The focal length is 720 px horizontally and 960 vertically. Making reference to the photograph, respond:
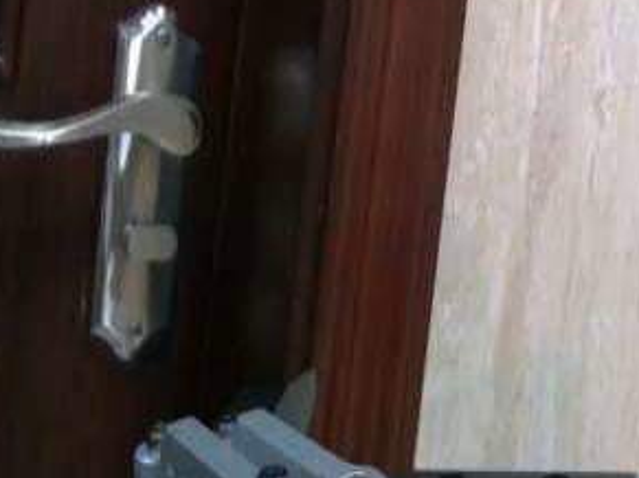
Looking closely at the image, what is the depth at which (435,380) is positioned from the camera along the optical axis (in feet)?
1.396

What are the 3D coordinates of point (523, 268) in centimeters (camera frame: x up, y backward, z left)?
(-1.4, -45.3, -13.3)

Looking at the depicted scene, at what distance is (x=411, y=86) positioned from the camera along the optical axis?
0.370m

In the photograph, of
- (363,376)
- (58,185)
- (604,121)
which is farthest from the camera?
(604,121)

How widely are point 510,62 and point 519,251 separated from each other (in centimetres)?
9.2

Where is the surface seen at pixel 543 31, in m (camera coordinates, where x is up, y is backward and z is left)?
(0.101, -0.439, -0.145)

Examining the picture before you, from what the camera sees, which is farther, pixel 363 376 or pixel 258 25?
pixel 258 25

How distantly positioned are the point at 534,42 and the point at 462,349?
6.02 inches

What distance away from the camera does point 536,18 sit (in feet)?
1.425

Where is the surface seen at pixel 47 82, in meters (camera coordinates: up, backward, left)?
(0.063, -0.400, 0.139)

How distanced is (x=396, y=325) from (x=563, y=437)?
0.185 m

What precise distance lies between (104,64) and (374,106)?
0.151 meters

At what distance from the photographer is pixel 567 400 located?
19.34 inches

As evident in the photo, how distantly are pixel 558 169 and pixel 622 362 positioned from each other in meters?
0.139

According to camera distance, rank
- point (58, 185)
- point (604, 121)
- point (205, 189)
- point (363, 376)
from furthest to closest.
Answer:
point (604, 121) > point (205, 189) > point (58, 185) > point (363, 376)

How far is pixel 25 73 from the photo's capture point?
0.394 meters

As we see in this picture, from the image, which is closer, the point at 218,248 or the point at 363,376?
the point at 363,376

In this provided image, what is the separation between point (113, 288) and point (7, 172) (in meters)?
0.069

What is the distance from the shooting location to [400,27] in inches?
14.37

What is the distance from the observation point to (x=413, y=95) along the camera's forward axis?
0.371 meters

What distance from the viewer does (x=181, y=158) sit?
42.6cm

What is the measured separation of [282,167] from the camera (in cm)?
39.7

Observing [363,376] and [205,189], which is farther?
[205,189]
